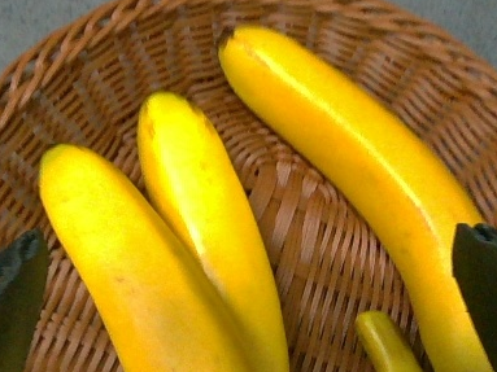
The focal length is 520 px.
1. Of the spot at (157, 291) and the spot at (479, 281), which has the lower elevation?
the spot at (157, 291)
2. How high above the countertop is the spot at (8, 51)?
0.0 centimetres
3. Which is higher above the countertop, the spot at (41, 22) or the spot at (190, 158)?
the spot at (190, 158)
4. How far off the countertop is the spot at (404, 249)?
3.8 centimetres
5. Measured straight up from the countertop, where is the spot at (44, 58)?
6.3 centimetres
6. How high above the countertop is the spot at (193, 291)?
6.2 centimetres
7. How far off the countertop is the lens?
23.7 centimetres
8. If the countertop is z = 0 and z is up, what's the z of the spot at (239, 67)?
4.5 centimetres
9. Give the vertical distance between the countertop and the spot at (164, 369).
6.4 centimetres
